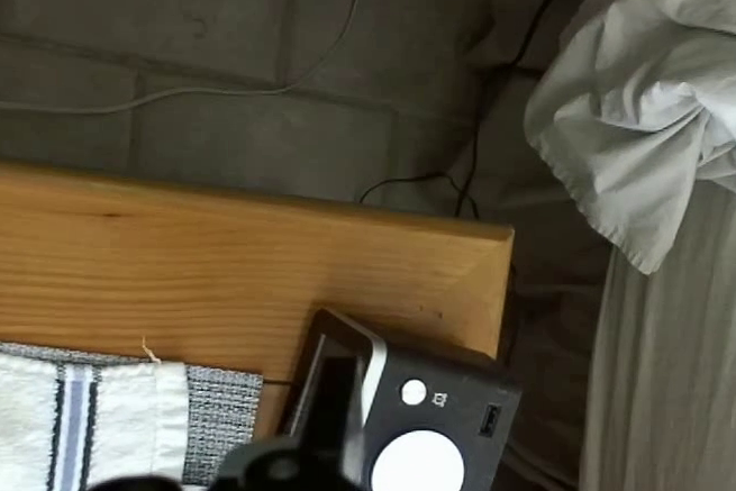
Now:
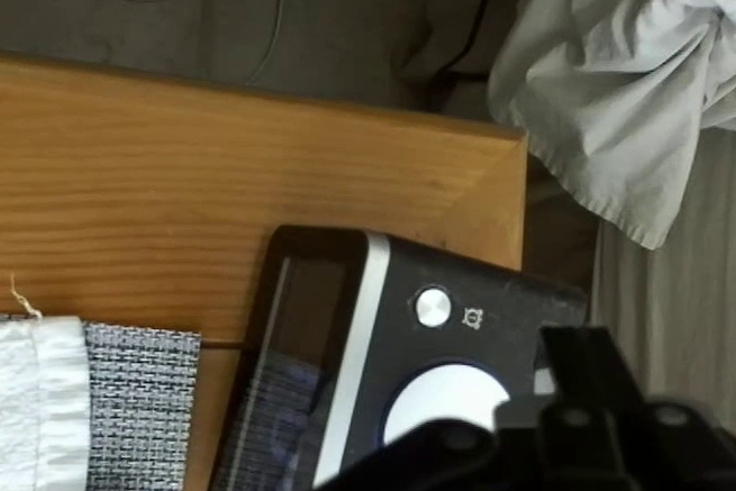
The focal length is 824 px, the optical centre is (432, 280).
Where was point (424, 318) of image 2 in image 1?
[406, 399]
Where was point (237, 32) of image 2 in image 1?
[318, 12]
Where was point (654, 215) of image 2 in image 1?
[651, 246]
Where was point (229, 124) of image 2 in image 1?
[292, 231]
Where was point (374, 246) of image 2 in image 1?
[376, 348]
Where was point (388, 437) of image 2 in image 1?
[377, 471]
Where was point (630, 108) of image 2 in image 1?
[635, 160]
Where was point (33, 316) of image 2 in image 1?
[154, 361]
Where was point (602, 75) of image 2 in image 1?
[616, 129]
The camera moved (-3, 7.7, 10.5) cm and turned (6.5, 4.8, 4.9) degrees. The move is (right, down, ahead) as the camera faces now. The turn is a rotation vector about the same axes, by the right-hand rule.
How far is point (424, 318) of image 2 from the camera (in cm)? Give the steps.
In image 1: (406, 399)
Lens distortion: small
Corrected for the turn = (406, 399) rotated by (-6.5, -4.8, -4.9) degrees = (350, 502)
Disparity in y = 502 - 318 = 184 px
Pixels from centre = 502 - 280 = 222 px
Depth = (focal length * move down - pixels from centre * move ahead) / disparity = (824 * 7.7 - 222 * 10.5) / 184 = (6344.8 - 2331) / 184 = 4013.8 / 184 = 21.8 cm
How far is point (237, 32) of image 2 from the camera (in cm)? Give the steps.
In image 1: (318, 12)
Lens distortion: small
Corrected for the turn = (318, 12) rotated by (-6.5, -4.8, -4.9) degrees = (233, 122)
Disparity in y = 122 - 32 = 90 px
Pixels from centre = 122 - 280 = -158 px
Depth = (focal length * move down - pixels from centre * move ahead) / disparity = (824 * 7.7 - (-158) * 10.5) / 90 = (6344.8 - (-1659)) / 90 = 8003.8 / 90 = 88.9 cm
